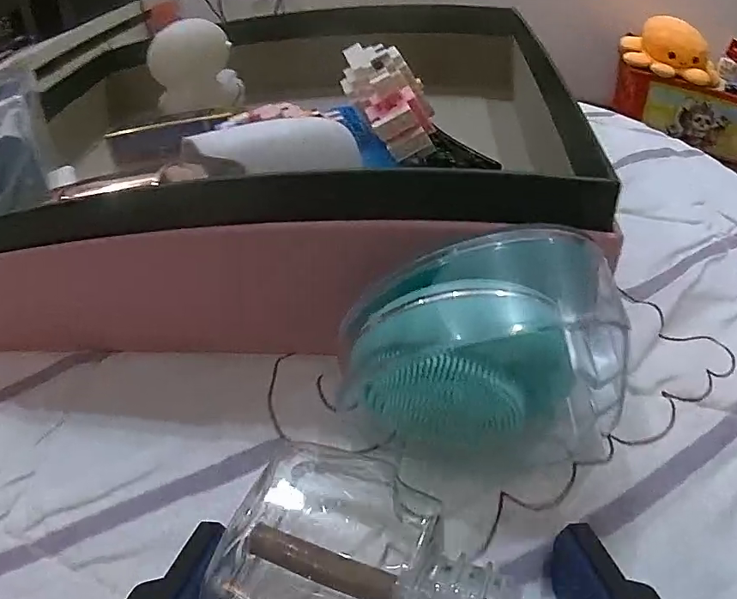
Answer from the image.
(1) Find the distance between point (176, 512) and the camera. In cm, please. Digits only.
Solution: 12.1
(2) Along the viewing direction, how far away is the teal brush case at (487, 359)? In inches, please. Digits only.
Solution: 4.1
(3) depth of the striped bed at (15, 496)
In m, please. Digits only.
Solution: 0.126
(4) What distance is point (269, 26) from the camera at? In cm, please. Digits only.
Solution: 30.3
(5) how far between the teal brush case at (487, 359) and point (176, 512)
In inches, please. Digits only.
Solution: 3.4
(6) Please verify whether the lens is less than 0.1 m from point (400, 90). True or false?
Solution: False
